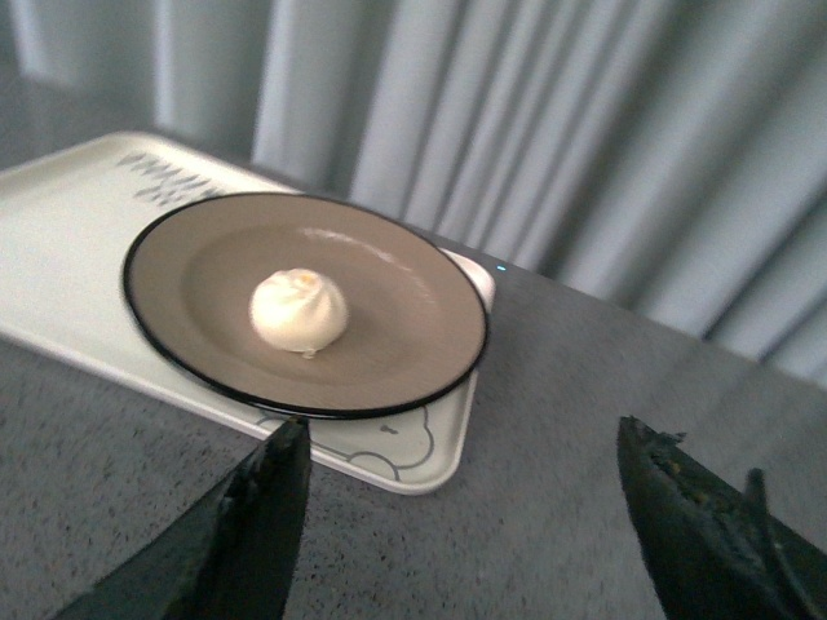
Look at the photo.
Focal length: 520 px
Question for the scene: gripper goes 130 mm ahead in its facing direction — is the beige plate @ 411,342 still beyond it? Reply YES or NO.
YES

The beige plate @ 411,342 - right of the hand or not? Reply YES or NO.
NO

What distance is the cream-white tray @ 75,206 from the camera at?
about 402 mm

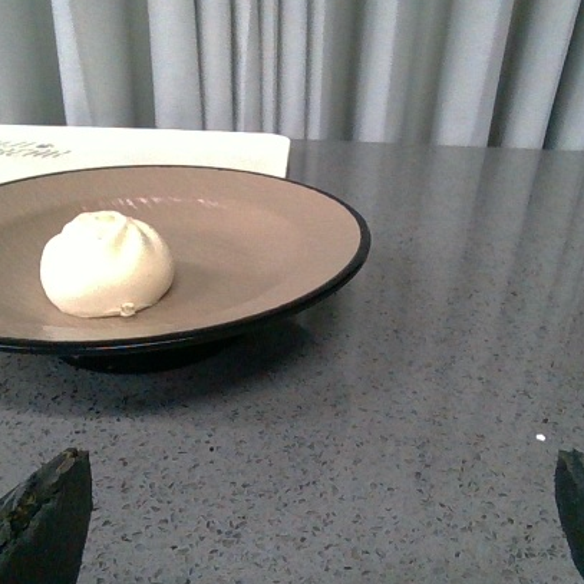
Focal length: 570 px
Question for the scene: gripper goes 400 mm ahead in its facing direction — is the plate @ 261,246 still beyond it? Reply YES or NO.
NO

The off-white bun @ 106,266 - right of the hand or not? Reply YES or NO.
NO

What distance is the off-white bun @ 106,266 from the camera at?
about 236 mm

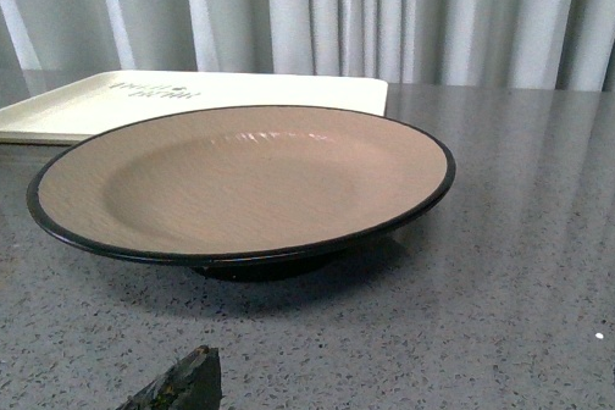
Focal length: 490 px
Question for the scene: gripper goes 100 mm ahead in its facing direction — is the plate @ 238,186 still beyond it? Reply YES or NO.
YES

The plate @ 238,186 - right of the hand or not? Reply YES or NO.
NO

